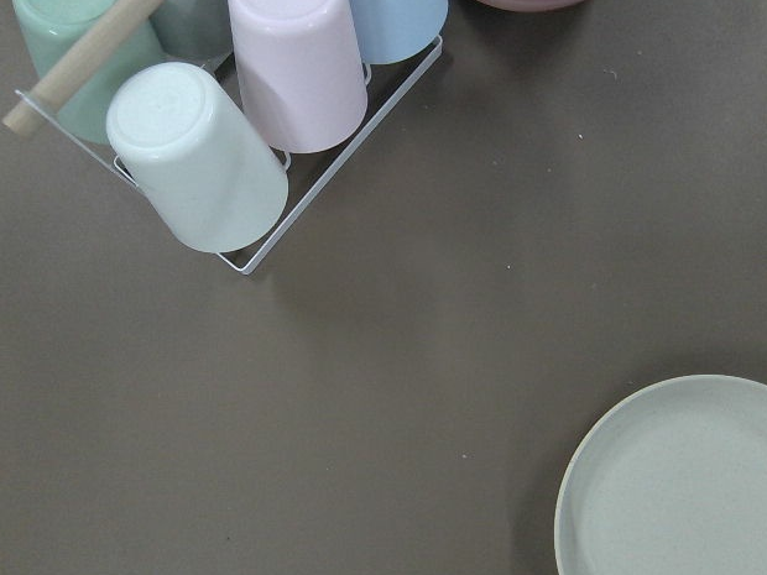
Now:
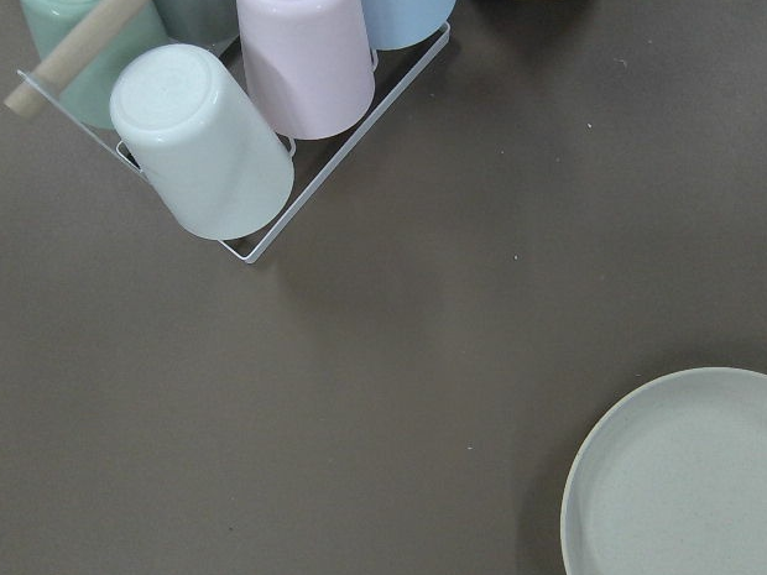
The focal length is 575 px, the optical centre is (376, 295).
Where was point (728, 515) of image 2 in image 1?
[720, 520]
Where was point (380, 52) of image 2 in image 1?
[373, 66]
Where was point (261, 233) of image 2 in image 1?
[257, 244]
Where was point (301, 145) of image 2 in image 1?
[296, 158]
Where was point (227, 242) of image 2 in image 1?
[223, 255]
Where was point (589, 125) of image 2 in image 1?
[580, 136]
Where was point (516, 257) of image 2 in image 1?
[509, 267]
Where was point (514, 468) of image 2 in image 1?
[508, 475]
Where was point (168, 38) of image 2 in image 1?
[165, 55]
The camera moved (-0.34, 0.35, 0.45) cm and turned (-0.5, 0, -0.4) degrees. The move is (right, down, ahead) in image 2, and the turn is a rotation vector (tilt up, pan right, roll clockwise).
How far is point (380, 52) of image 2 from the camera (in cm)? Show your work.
Same point in image 1: (373, 66)
Lens distortion: small
Without the rotation = (373, 66) rotated by (0.5, 0, 0.4) degrees = (375, 60)
Shift in y = 60 - 52 = 8 px, too small to triangulate
Depth by eye ~ 42.0 cm
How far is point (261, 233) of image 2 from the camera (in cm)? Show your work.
Same point in image 1: (257, 244)
Lens distortion: small
Without the rotation = (257, 244) rotated by (0.5, 0, 0.4) degrees = (257, 238)
Shift in y = 238 - 233 = 5 px, too small to triangulate
Depth by eye ~ 40.6 cm
